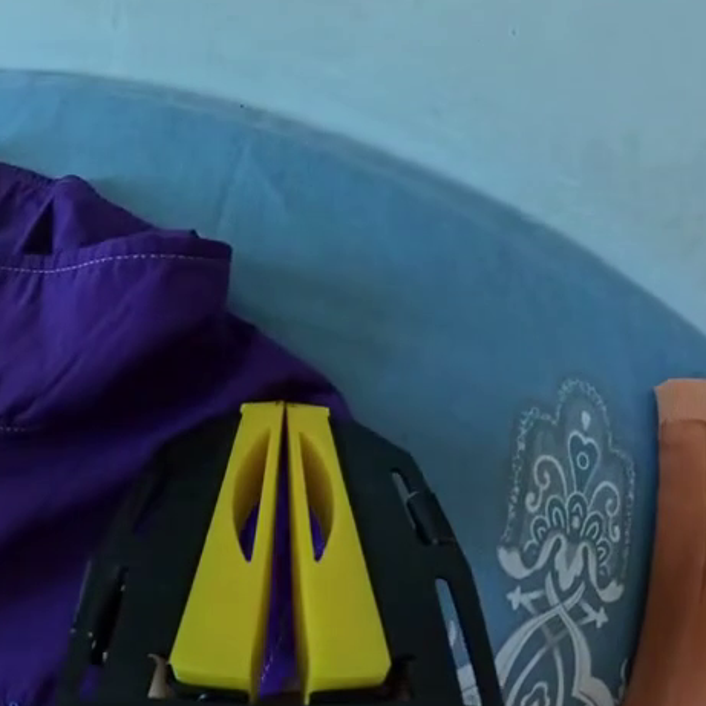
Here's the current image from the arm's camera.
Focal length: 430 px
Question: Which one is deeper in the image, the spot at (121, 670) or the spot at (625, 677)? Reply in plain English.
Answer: The spot at (625, 677) lies farther out.

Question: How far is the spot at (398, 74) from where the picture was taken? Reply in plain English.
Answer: Roughly 25.4 centimetres.

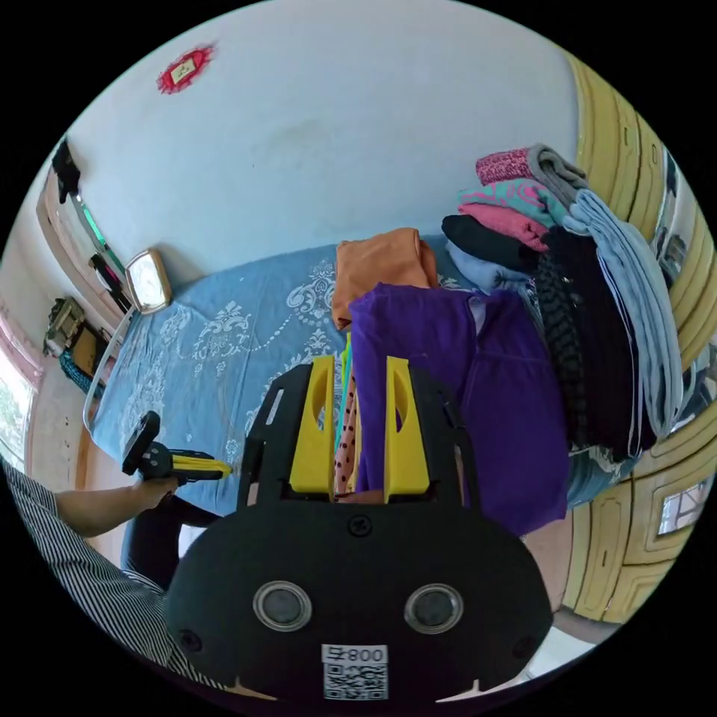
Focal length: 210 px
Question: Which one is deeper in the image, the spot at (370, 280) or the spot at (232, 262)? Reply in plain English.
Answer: The spot at (232, 262) lies farther out.

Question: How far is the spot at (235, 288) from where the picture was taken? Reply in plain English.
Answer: Roughly 84.5 centimetres.

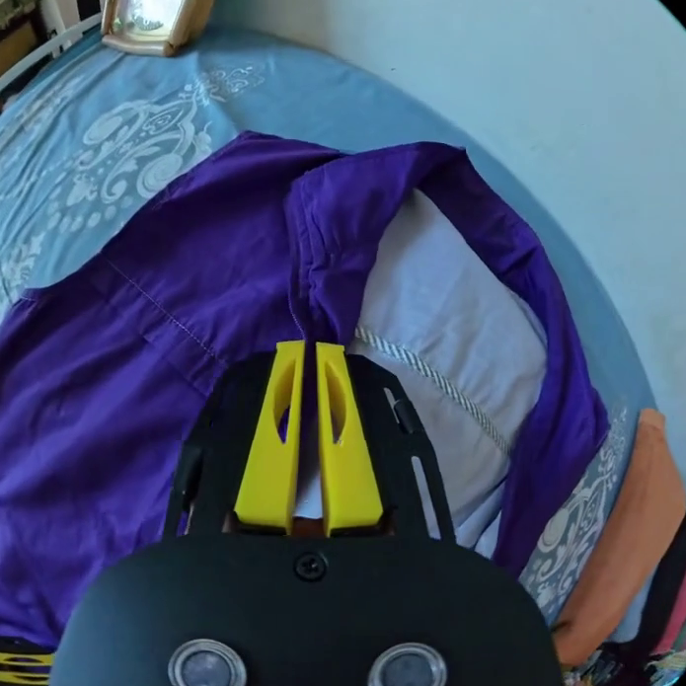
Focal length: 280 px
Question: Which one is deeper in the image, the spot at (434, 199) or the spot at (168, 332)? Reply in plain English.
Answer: The spot at (434, 199) lies farther out.

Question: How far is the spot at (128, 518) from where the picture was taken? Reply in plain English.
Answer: Roughly 15.5 centimetres.

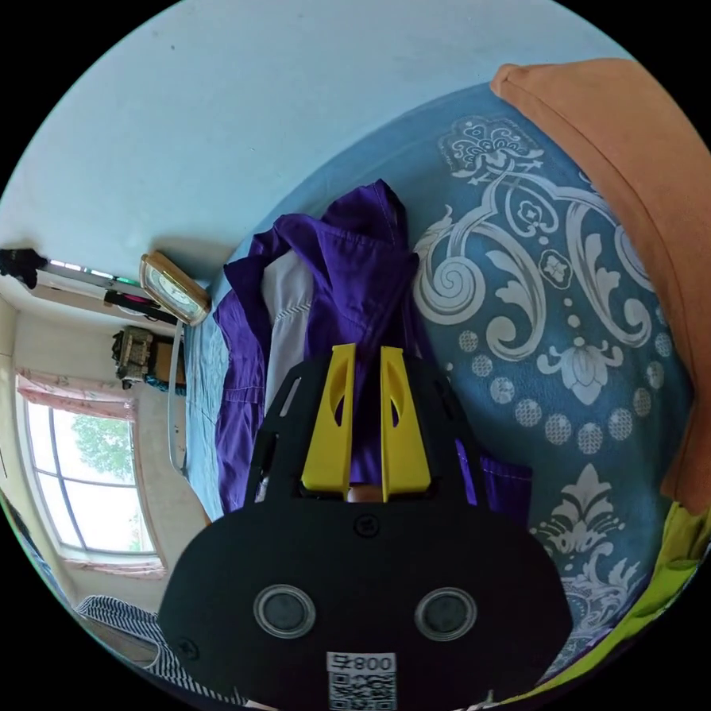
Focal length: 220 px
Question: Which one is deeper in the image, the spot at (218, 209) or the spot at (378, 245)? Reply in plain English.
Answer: The spot at (218, 209) lies farther out.

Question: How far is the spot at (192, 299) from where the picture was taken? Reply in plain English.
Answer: Roughly 75.9 centimetres.

